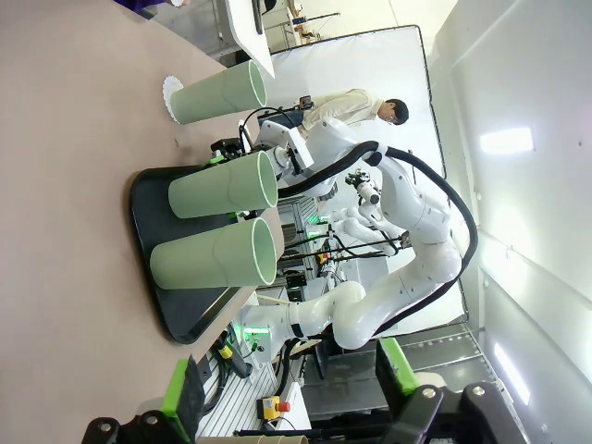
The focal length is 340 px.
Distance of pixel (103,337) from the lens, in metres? 0.313 m
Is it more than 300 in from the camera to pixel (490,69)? no
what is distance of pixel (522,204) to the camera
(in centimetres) 260.4 cm
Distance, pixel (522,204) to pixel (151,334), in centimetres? 323.8 cm
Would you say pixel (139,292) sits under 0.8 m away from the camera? yes
